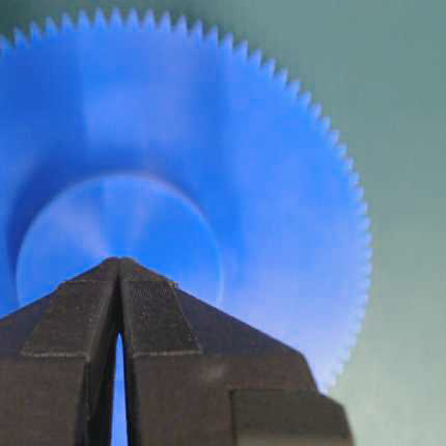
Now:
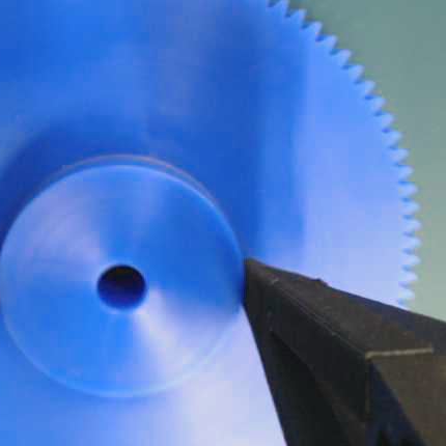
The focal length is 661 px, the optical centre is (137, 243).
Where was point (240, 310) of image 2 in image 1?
moved
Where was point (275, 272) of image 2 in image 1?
on the gripper
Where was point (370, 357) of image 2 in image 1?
on the gripper
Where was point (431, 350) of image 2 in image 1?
on the gripper
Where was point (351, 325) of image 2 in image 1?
on the gripper
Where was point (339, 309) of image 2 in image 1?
on the gripper
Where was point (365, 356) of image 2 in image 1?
on the gripper
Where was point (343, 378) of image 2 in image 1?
on the gripper
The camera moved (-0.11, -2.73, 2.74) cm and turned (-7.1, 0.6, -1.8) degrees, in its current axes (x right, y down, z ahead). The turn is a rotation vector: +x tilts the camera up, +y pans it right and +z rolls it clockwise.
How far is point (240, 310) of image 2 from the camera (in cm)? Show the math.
Same point in image 1: it moved, so can't triangulate
Depth by eye ≈ 16.5 cm
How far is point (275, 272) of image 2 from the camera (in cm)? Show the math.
Same point in image 1: it moves with the camera, so can't triangulate
Depth by eye ≈ 14.7 cm
